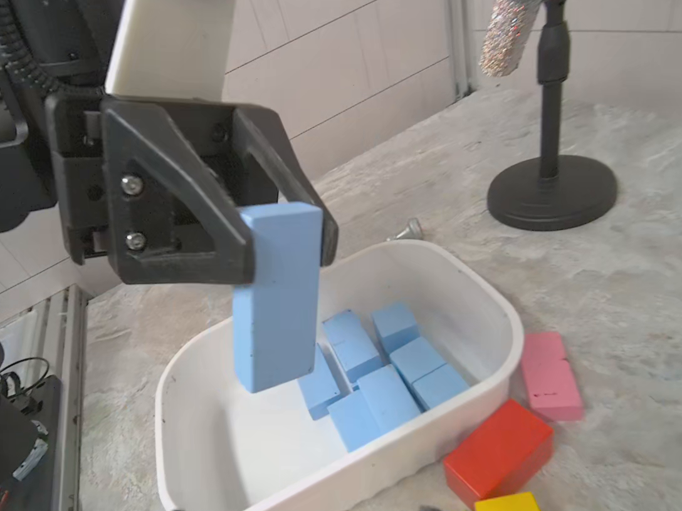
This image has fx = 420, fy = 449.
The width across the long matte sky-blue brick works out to 0.031 m.
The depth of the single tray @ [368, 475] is 0.251 m.
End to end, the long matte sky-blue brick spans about 0.064 m.
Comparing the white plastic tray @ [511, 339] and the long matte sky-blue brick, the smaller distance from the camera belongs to the long matte sky-blue brick.
